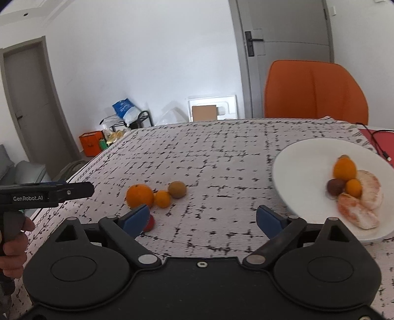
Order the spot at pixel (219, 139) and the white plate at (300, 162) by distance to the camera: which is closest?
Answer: The white plate at (300, 162)
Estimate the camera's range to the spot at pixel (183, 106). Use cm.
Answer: 179.2 centimeters
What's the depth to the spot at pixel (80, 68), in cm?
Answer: 174.6 centimeters
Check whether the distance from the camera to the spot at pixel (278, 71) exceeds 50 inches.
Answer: No
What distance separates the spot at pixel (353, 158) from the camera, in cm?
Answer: 22.3 centimeters
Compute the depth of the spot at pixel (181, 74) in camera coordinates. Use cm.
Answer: 160.9 centimeters
